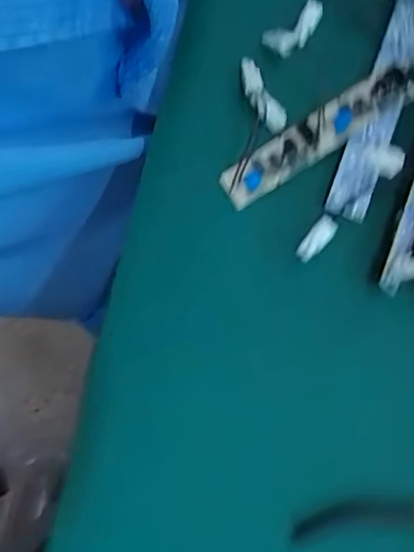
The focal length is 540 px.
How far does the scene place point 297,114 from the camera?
337 mm

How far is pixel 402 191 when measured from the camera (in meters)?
0.324

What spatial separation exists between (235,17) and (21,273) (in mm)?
253

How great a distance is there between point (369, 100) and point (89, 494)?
1.297 feet

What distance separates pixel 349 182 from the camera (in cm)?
33.1

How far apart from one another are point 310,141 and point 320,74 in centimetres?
4.7

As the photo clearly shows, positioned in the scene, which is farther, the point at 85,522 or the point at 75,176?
the point at 85,522

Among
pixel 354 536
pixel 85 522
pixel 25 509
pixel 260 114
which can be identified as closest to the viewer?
pixel 260 114

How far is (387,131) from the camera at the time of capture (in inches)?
13.10

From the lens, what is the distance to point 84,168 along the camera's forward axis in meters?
0.355

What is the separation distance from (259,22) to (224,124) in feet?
0.246

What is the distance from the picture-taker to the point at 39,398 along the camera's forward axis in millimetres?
1068

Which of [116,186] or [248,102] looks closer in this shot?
[248,102]

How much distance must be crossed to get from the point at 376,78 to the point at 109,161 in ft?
0.594

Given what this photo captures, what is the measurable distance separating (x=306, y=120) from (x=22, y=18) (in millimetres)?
181

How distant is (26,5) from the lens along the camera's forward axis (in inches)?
8.66

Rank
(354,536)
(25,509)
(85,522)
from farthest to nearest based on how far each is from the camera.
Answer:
(25,509)
(85,522)
(354,536)

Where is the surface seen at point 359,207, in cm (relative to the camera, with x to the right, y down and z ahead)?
(9.4, -4.2, 33.0)

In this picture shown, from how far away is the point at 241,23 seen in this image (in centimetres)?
37.5

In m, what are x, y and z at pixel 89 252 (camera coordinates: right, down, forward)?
(-0.097, -0.020, 0.451)

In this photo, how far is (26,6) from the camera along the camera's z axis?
0.220m

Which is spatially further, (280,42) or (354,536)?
(354,536)

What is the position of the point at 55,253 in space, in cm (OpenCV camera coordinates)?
(-12.0, -1.8, 43.0)
